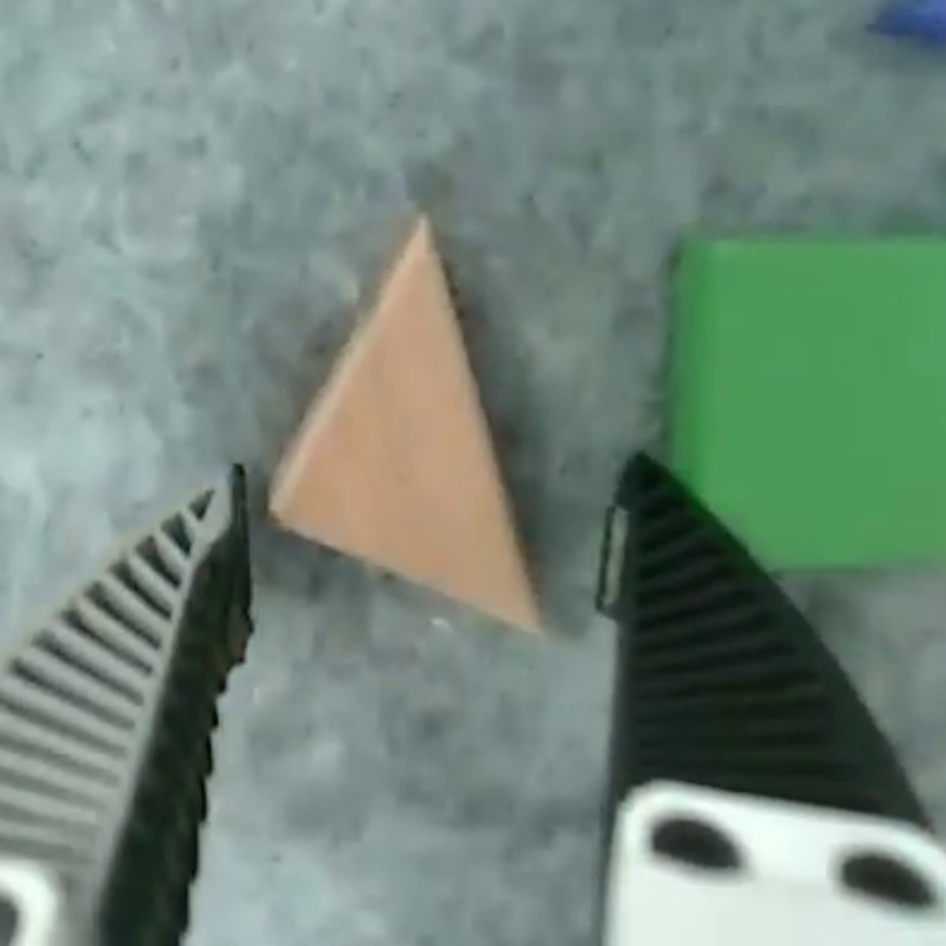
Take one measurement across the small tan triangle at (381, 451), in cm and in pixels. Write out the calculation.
Actual size ≈ 2.3 cm
Edge pixels: (273, 482), (485, 422)
Size in pixels = √((485 − 273)² + (482 − 422)²) = 220 px
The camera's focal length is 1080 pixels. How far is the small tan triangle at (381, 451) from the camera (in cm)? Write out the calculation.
Depth = focal length × actual size / size in pixels = 1080 × 2.3 / 220 = 11.3 cm
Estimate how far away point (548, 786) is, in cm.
13.1
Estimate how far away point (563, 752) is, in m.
0.130
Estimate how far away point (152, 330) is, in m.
0.115
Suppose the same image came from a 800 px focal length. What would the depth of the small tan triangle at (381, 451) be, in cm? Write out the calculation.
Depth = focal length × actual size / size in pixels = 800 × 2.3 / 220 = 8.4 cm
